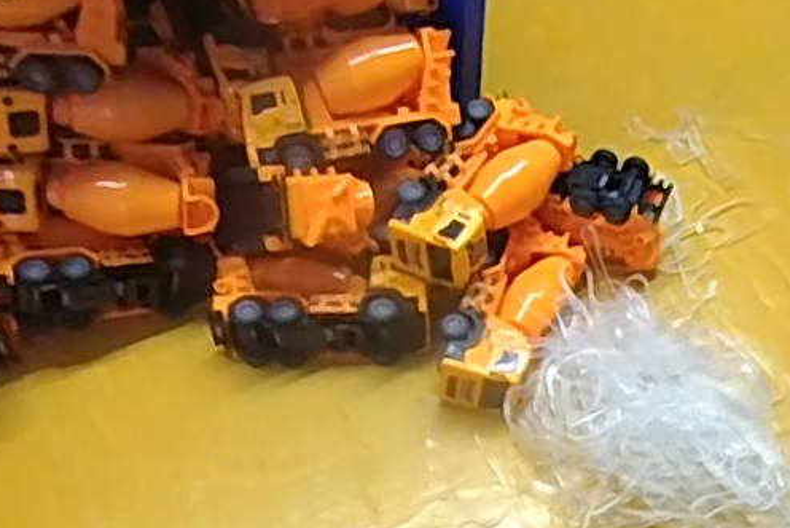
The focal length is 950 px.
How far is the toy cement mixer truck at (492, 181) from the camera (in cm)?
47.5
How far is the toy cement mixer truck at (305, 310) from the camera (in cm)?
47.1
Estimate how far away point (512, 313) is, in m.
0.458
